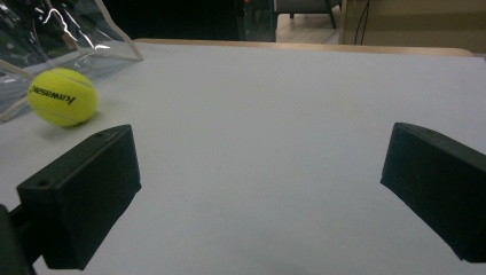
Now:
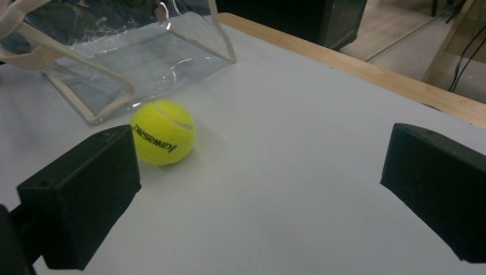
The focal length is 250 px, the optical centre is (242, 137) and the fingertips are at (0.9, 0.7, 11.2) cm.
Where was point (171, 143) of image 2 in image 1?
[69, 95]
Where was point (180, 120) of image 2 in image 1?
[75, 78]
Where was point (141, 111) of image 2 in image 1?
[37, 77]
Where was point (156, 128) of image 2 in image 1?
[52, 84]
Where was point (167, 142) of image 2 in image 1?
[65, 94]
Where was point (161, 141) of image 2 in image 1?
[58, 93]
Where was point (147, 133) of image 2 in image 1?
[43, 89]
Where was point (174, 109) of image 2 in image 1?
[68, 72]
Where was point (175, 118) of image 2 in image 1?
[70, 76]
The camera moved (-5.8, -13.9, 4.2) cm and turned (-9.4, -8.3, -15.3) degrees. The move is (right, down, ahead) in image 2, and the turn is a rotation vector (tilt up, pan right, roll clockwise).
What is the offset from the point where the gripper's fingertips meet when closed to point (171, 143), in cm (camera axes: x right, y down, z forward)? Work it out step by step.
Match in image 1: (69, 95)
Lens distortion: small
Without the rotation = (69, 95) rotated by (9.4, 8.3, 15.3) degrees = (132, 18)
Parallax in y = 18 - 143 = -125 px
Pixels from centre = 18 - 137 = -119 px
Depth = (focal length × move down - pixels from centre × move ahead) / parallax = (250 × (-13.9) - (-119) × 4.2) / (-125) = (-3475 - (-499.8)) / (-125) = -2975.2 / (-125) = 23.8 cm
Right of the camera = (x - centre x) × depth / focal length = (171 - 242) × 23.8 / 250 = -6.8 cm
Down from the camera = (y - centre y) × depth / focal length = (143 - 137) × 23.8 / 250 = 0.6 cm
Offset = (right, down, depth) - fingertips = (-6.8, 0.6, 23.8) - (0.9, 0.7, 11.2) = (-7.7, -0.1, 12.6) cm
Between the fingers? no
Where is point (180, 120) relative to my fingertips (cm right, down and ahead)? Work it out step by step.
Match in image 1: (75, 78)
Lens distortion: small
Without the rotation = (75, 78) rotated by (9.4, 8.3, 15.3) degrees = (140, 2)
Parallax in y = 2 - 120 = -118 px
Pixels from centre = 2 - 137 = -135 px
Depth = (focal length × move down - pixels from centre × move ahead) / parallax = (250 × (-13.9) - (-135) × 4.2) / (-118) = (-3475 - (-567)) / (-118) = -2908 / (-118) = 24.6 cm
Right of the camera = (x - centre x) × depth / focal length = (180 - 242) × 24.6 / 250 = -6.1 cm
Down from the camera = (y - centre y) × depth / focal length = (120 - 137) × 24.6 / 250 = -1.7 cm
Offset = (right, down, depth) - fingertips = (-6.1, -1.7, 24.6) - (0.9, 0.7, 11.2) = (-7.0, -2.4, 13.4) cm
Between the fingers? no
